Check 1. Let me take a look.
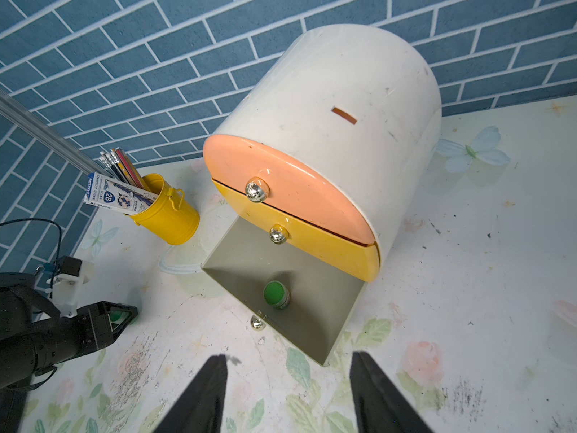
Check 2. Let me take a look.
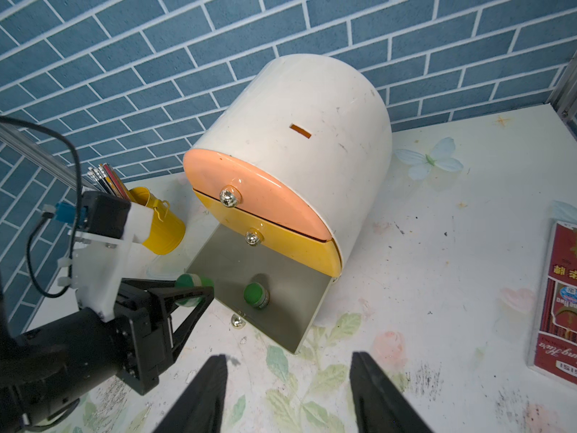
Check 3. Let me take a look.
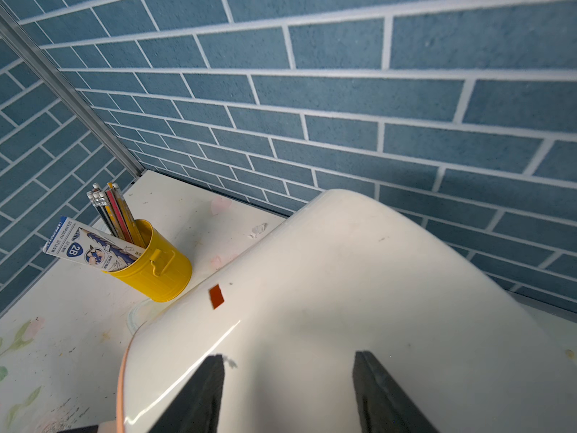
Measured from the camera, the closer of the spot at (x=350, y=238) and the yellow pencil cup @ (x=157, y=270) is the spot at (x=350, y=238).
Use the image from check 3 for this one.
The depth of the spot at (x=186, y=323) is 13 centimeters.
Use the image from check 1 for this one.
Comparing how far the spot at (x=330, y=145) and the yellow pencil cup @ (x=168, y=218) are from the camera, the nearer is the spot at (x=330, y=145).
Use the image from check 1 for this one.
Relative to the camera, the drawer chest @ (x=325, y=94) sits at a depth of 22 centimeters.
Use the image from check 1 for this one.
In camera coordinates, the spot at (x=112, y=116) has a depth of 58 centimeters.
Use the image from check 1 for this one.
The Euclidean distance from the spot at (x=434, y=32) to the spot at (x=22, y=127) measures 91 centimeters.
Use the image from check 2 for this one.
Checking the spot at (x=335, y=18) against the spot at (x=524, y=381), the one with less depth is the spot at (x=524, y=381).
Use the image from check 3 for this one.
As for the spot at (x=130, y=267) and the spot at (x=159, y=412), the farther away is the spot at (x=130, y=267).
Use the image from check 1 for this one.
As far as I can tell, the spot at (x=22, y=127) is 59 centimeters from the camera.
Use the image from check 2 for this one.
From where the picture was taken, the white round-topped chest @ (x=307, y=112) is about 25 centimeters away.
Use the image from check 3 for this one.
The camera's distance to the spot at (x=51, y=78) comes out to 53 centimeters.
